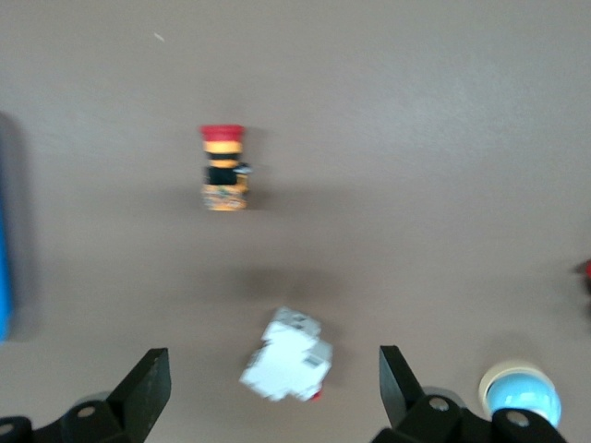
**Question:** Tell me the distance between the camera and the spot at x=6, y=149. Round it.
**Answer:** 38cm

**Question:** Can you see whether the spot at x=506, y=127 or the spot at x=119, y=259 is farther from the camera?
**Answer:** The spot at x=119, y=259

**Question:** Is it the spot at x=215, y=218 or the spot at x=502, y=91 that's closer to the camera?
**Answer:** The spot at x=502, y=91

